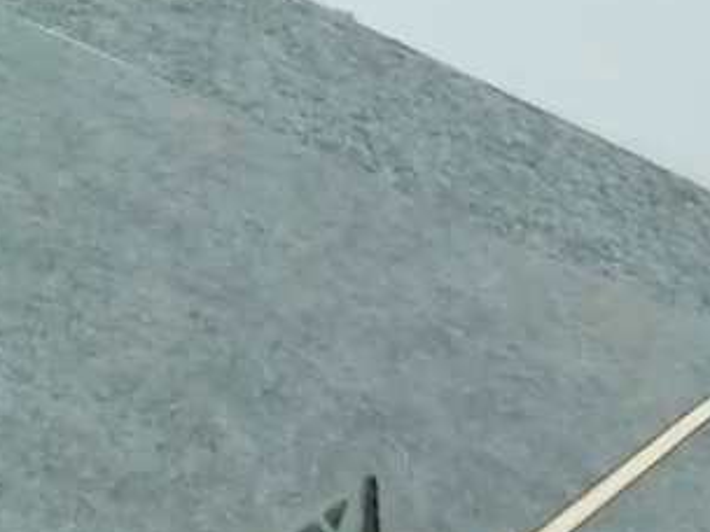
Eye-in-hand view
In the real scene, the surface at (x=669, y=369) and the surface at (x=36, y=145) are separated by 18 centimetres, point to point.
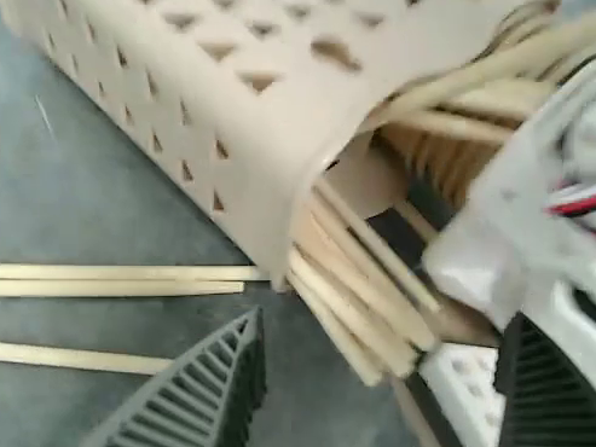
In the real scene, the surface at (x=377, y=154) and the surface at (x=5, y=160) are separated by 15 centimetres, point to point.
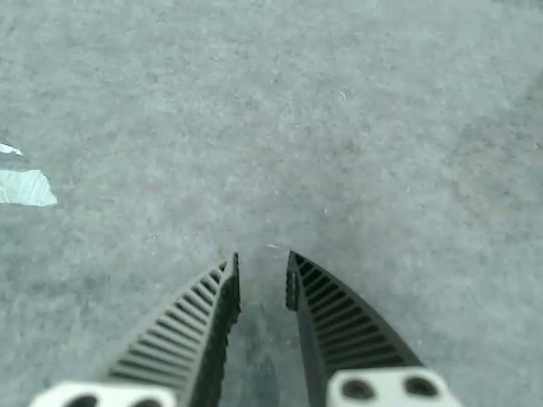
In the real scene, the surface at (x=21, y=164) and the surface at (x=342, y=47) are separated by 16 centimetres, point to point.
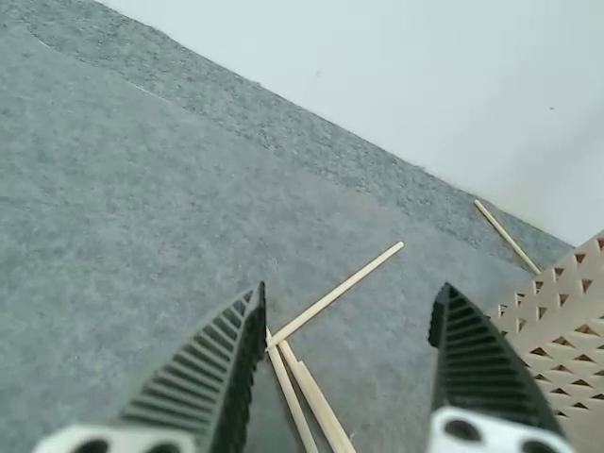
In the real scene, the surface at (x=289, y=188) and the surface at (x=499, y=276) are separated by 21 centimetres, point to point.
